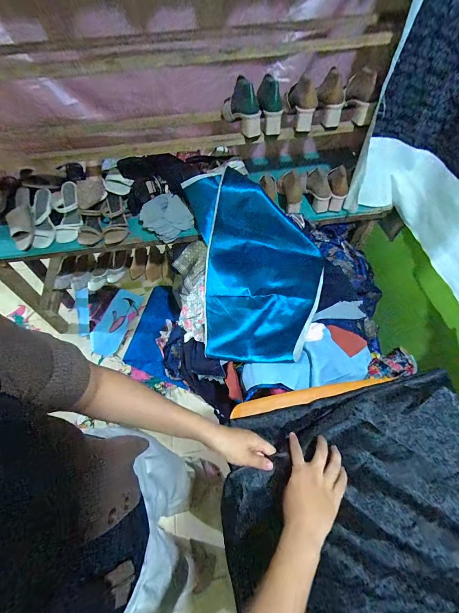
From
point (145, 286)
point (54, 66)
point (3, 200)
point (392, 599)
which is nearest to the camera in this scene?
point (392, 599)

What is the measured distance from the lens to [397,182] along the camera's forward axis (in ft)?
2.923

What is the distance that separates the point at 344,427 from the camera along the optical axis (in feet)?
1.617

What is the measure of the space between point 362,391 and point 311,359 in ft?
0.495

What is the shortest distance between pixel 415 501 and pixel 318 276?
0.614m

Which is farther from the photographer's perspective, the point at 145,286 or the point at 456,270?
the point at 145,286

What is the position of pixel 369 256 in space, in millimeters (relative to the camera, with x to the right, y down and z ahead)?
(615, -221, 1151)

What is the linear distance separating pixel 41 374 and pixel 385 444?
0.569 m

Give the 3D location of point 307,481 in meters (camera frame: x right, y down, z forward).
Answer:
(0.114, 0.253, 0.380)

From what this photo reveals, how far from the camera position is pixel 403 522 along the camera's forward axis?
43.8 centimetres

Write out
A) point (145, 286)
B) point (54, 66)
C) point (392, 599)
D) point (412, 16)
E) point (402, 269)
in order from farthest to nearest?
point (145, 286) → point (402, 269) → point (54, 66) → point (412, 16) → point (392, 599)

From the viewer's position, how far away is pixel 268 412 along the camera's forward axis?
52.6cm

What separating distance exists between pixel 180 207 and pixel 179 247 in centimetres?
16.5

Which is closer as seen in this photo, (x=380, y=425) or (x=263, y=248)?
(x=380, y=425)

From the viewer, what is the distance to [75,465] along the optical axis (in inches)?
10.73

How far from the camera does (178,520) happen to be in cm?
95.4

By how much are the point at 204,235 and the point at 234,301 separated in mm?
266

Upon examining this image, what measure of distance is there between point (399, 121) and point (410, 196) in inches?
8.97

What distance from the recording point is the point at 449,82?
0.710 meters

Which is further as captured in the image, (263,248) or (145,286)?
(145,286)

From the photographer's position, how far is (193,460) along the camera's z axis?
3.507 feet

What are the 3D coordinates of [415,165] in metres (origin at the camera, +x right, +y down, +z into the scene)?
(0.595, -0.449, 0.838)

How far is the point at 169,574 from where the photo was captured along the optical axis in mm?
480
